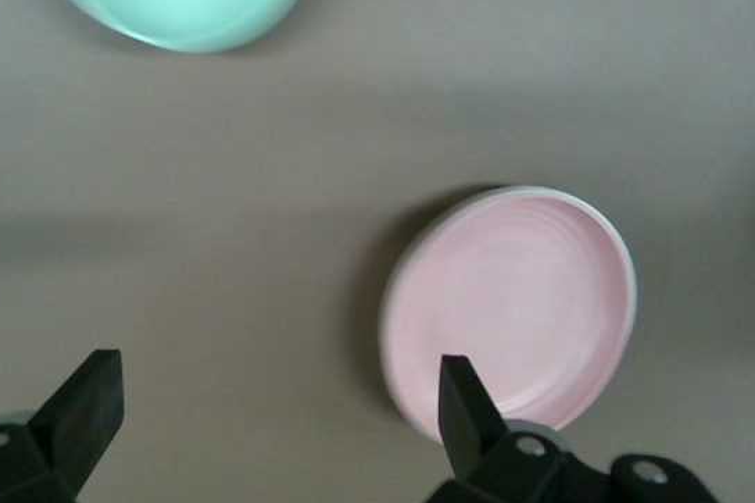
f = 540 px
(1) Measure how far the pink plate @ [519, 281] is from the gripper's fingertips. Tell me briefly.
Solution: It measures 0.282 m.
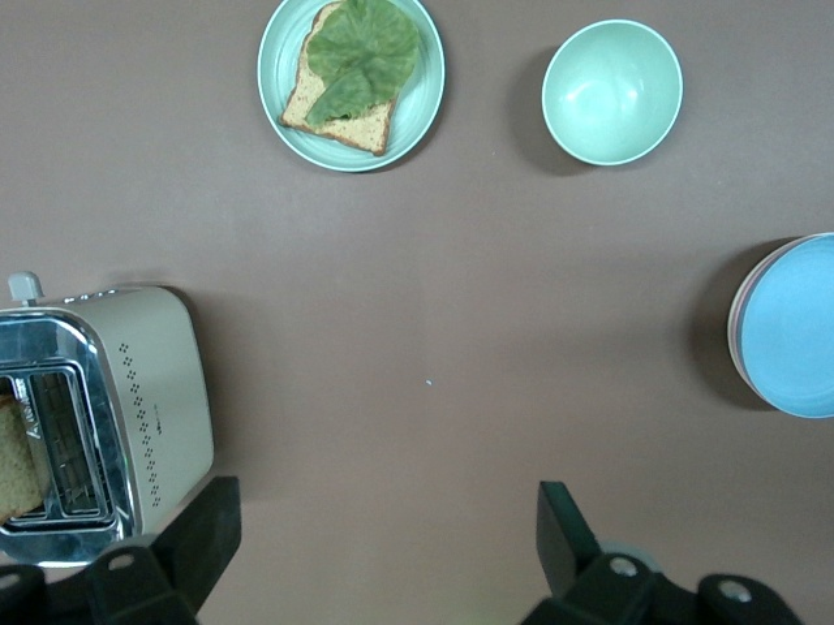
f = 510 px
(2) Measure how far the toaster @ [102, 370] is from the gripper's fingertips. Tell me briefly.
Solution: It measures 0.386 m.
